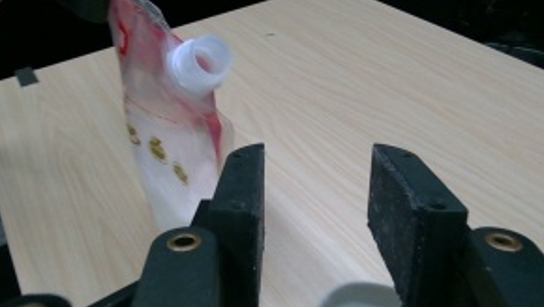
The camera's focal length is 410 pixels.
From where the camera sits, does point (21, 165) lie nearer than point (466, 81)? yes
Range to point (402, 107) in metres? Round it. Digits only. 0.45
Which has the lower depth value, point (312, 116) or point (355, 242)? point (355, 242)
What's the range from the camera to point (409, 87) in metres? Round it. Digits only. 0.48
is point (265, 249) closer than 0.45 m to the camera yes
Estimate the true distance between point (355, 242) and point (402, 107). In metres, please. Round it. Digits only. 0.20
Report the point-to-point distance between point (21, 165) and point (409, 87). In metres, please. Round it. Digits only. 0.43
How far does point (466, 81) sit from point (265, 249) in metres? Round it. Digits only. 0.34
